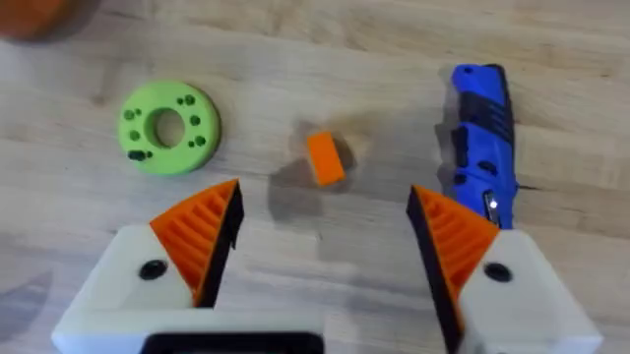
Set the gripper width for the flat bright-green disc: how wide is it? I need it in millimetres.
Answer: 92 mm
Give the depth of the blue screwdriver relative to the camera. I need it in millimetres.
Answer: 308 mm
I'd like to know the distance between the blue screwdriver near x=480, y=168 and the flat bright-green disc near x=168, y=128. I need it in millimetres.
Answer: 287 mm
